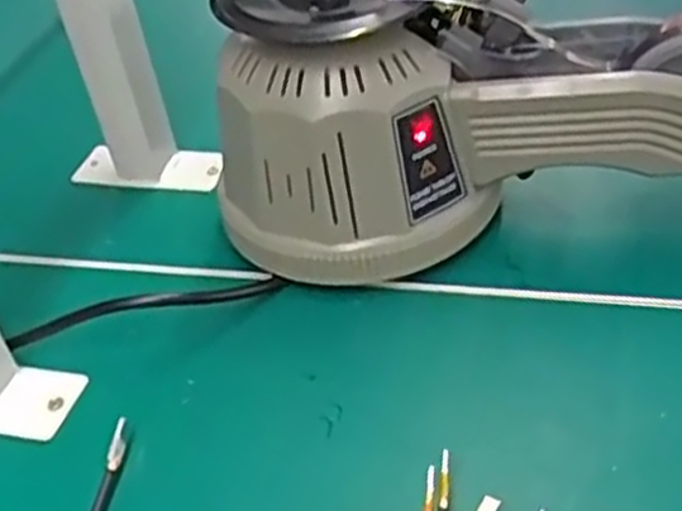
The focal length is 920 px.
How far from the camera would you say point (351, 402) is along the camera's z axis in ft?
1.46

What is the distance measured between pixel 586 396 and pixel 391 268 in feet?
0.41

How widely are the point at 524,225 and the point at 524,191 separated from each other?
0.02 metres

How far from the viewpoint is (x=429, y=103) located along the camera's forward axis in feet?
1.49

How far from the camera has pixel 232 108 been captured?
47.0 centimetres

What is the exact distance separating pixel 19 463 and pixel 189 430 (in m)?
0.08

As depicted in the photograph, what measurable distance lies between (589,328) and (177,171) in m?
0.29

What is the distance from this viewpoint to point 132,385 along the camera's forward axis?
1.542ft

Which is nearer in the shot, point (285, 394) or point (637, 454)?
point (637, 454)

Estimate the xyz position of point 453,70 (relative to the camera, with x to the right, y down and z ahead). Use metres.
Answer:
(0.057, -0.094, 0.462)

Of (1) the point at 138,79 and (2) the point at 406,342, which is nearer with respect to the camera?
(2) the point at 406,342

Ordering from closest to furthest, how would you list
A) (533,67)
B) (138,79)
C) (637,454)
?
(637,454) → (533,67) → (138,79)

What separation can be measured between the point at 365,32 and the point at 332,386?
0.17 meters

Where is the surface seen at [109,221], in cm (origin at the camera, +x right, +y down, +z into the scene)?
(-14.0, -2.1, 58.4)

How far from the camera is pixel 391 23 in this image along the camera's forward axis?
0.45 meters

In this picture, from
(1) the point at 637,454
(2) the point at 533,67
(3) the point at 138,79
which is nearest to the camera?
(1) the point at 637,454

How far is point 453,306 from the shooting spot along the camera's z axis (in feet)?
1.60

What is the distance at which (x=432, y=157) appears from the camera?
47.1 centimetres

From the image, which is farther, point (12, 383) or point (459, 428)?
point (12, 383)

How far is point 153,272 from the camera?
1.752ft

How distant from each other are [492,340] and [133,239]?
229 millimetres

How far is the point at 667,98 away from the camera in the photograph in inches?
16.96

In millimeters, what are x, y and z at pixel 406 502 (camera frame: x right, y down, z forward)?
(29, 107, 409)
